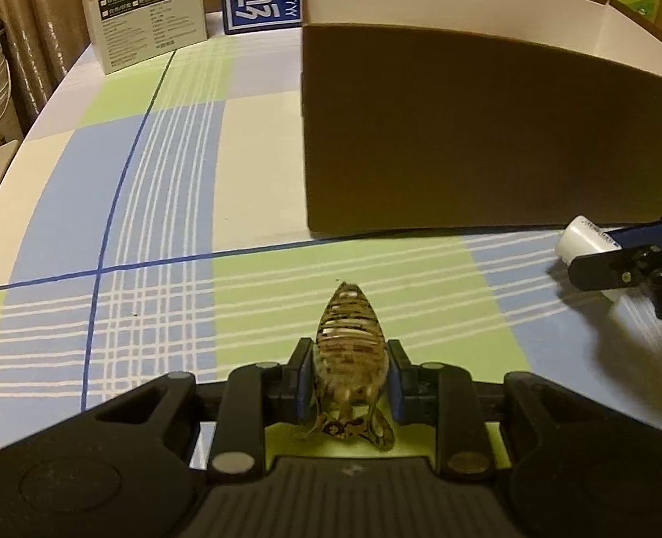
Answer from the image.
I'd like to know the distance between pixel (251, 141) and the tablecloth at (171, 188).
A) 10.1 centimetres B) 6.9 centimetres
B)
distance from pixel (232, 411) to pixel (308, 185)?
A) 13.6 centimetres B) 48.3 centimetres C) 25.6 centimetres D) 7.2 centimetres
A)
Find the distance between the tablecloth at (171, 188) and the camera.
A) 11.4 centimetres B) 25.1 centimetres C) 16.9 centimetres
B)
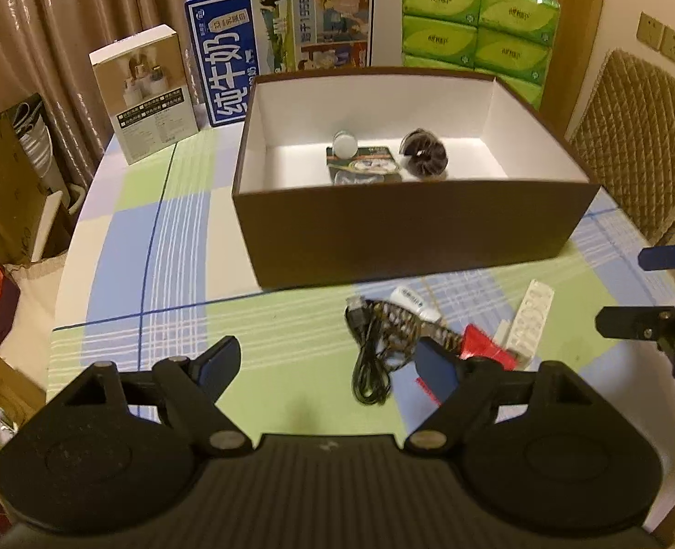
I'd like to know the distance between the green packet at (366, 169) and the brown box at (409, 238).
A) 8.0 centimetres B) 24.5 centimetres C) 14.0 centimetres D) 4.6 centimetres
C)
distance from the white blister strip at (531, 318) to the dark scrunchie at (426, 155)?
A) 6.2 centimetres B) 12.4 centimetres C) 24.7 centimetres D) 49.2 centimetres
C)
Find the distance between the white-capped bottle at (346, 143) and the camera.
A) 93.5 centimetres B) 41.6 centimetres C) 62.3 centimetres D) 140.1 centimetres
B)
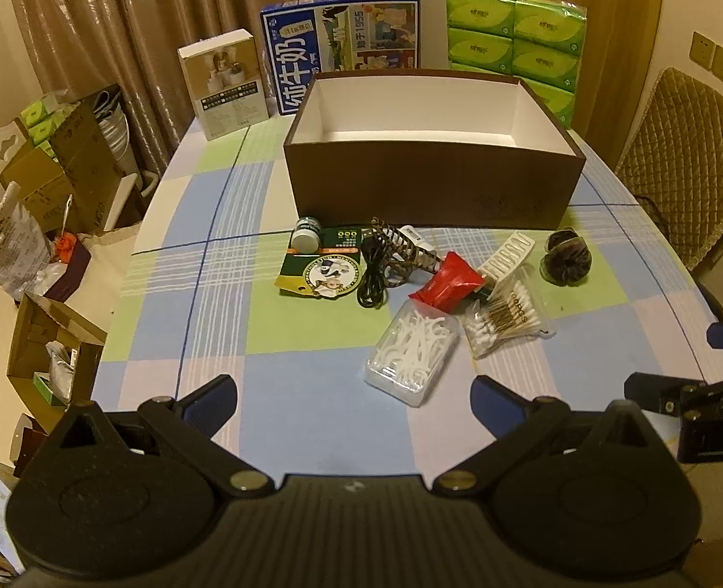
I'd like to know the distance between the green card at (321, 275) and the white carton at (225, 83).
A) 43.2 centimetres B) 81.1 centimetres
A)
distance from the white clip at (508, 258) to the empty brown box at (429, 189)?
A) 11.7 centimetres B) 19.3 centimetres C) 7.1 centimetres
A)
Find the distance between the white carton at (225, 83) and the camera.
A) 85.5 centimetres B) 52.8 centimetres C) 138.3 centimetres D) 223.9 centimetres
B)
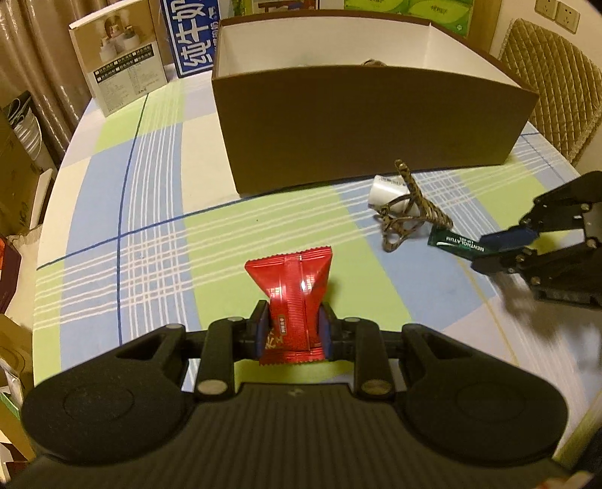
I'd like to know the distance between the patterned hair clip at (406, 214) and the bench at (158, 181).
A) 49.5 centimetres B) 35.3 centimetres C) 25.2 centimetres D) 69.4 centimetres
C)
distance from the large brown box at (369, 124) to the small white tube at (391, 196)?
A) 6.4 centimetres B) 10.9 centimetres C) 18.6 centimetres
A)
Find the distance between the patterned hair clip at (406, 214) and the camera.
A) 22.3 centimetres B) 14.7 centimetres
A)
